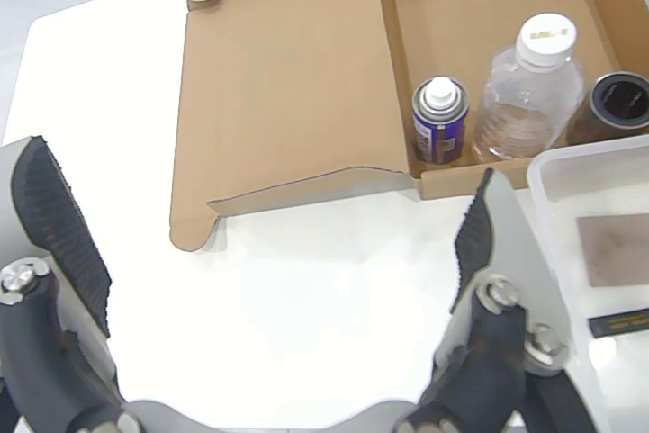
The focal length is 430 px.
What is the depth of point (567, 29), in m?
0.246
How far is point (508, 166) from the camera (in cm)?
34.2
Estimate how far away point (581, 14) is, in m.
0.434
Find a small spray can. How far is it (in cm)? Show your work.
Location: (440, 103)
Edges: (414, 120), (465, 120)
Size in pixels = 465 − 414 = 51 px
Actual size ≈ 4.1 cm
Distance from the camera = focal length × actual size / size in pixels = 430 × 4.1 / 51 = 34.6 cm
